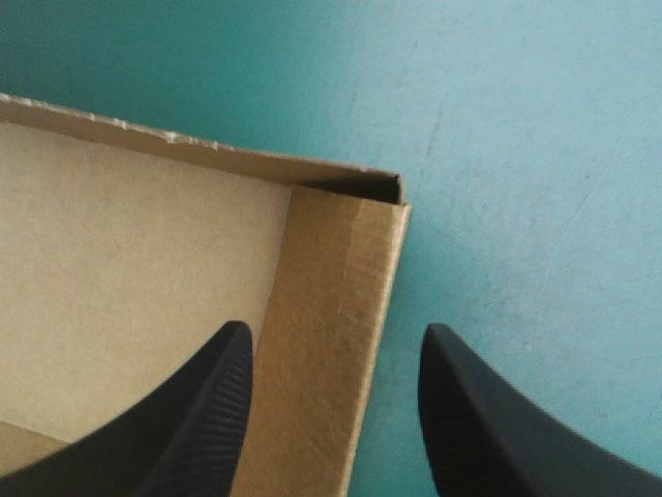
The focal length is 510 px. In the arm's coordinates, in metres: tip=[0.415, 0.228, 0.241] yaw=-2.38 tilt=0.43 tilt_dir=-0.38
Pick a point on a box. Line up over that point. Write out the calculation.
Box: pixel (146, 237)
Spot straight below the gripper: (362, 322)
Offset right in the picture ≈ -0.136 m
Offset up in the picture ≈ 0.026 m
Picture right, in the arm's axes = (cos(yaw), sin(yaw)) = (cos(-2.38), sin(-2.38)) = (-0.724, -0.690)
Picture up, in the arm's axes = (-sin(yaw), cos(yaw)) = (0.690, -0.724)
Move = offset right × picture right + offset up × picture up = -0.136 × (-0.724, -0.690) + 0.026 × (0.690, -0.724) = (0.116, 0.075) m
New position = tip + move = (0.415, 0.228) + (0.116, 0.075) = (0.531, 0.303) m
Length of the move = √(0.116² + 0.075²) = 0.138 m
Lined up already (within 0.02 m)? 0.138 ≥ 0.02, so no
